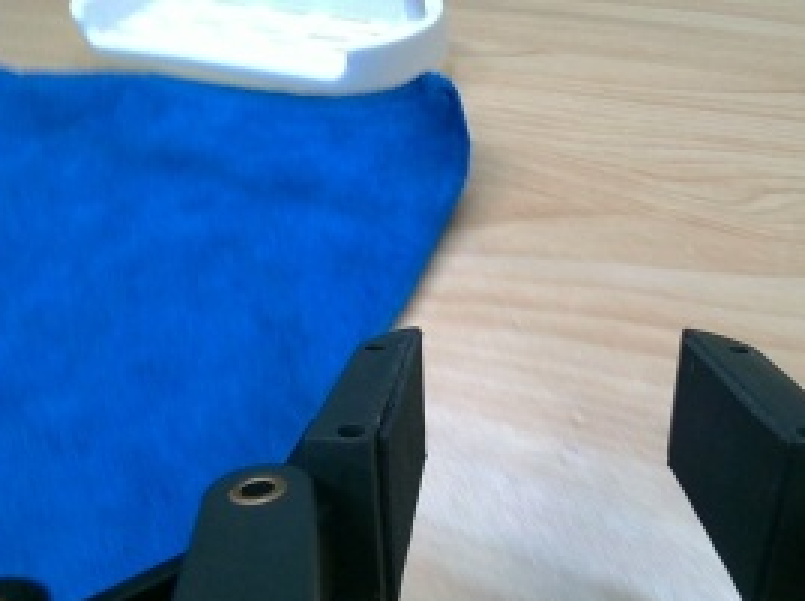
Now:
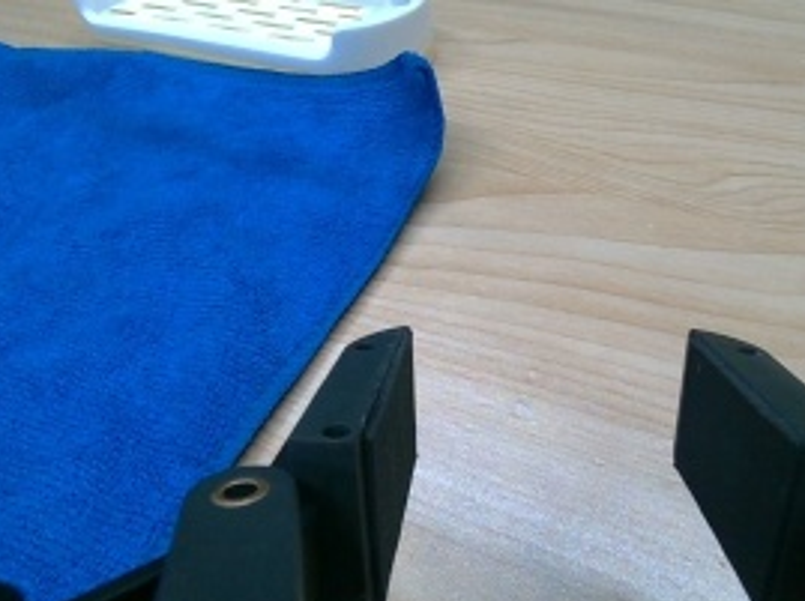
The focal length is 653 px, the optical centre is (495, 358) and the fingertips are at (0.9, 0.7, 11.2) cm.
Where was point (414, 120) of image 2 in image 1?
[437, 141]
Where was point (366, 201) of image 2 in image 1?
[391, 228]
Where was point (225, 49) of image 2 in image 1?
[235, 70]
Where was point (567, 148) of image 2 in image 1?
[595, 166]
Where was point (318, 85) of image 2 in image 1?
[334, 106]
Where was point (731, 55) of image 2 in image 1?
[759, 64]
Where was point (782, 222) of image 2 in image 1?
out of view
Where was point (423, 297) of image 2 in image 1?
[456, 332]
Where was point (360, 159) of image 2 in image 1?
[382, 184]
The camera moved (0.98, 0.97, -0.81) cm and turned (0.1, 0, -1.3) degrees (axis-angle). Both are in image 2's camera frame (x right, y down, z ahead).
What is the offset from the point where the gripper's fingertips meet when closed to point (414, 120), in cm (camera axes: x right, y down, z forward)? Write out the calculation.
In image 1: (437, 141)
Lens distortion: small
With the camera's turn undone = (437, 141) rotated by (-0.1, 0, 1.3) degrees = (442, 141)
Shift in x = 442 − 414 = 28 px
Pixels from centre = 442 − 495 = -53 px
Depth = (focal length × move right − pixels from centre × move ahead) ÷ shift = (653 × 0.98 − (-53) × (-0.81)) ÷ 28 = (639.94 − 42.93) ÷ 28 = 597.01 ÷ 28 = 21.3 cm
Right of the camera = (x − centre x) × depth ÷ focal length = (414 − 495) × 21.3 ÷ 653 = -2.6 cm
Down from the camera = (y − centre y) × depth ÷ focal length = (120 − 358) × 21.3 ÷ 653 = -7.8 cm
Offset = (right, down, depth) − fingertips = (-2.6, -7.8, 21.3) − (0.9, 0.7, 11.2) = (-3.5, -8.5, 10.1) cm
Between the fingers? no
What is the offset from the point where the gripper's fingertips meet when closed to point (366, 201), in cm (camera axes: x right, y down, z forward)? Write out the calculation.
In image 1: (391, 228)
Lens distortion: small
With the camera's turn undone = (391, 228) rotated by (-0.1, 0, 1.3) degrees = (394, 227)
Shift in x = 394 − 366 = 28 px
Pixels from centre = 394 − 495 = -101 px
Depth = (focal length × move right − pixels from centre × move ahead) ÷ shift = (653 × 0.98 − (-101) × (-0.81)) ÷ 28 = (639.94 − 81.81) ÷ 28 = 558.13 ÷ 28 = 19.9 cm
Right of the camera = (x − centre x) × depth ÷ focal length = (366 − 495) × 19.9 ÷ 653 = -3.9 cm
Down from the camera = (y − centre y) × depth ÷ focal length = (201 − 358) × 19.9 ÷ 653 = -4.8 cm
Offset = (right, down, depth) − fingertips = (-3.9, -4.8, 19.9) − (0.9, 0.7, 11.2) = (-4.8, -5.5, 8.7) cm
Between the fingers? no
